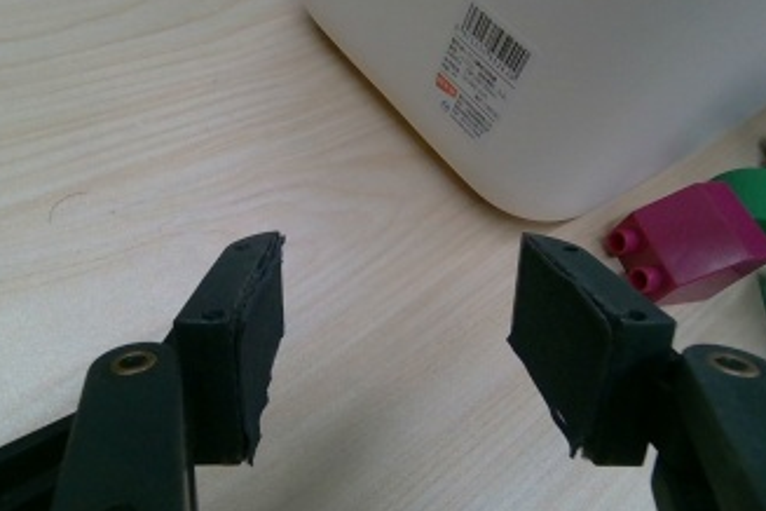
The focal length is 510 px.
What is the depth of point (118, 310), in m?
0.140
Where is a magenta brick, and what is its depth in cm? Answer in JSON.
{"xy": [692, 242], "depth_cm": 16.7}
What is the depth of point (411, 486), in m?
0.129
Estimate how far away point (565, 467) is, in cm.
14.0
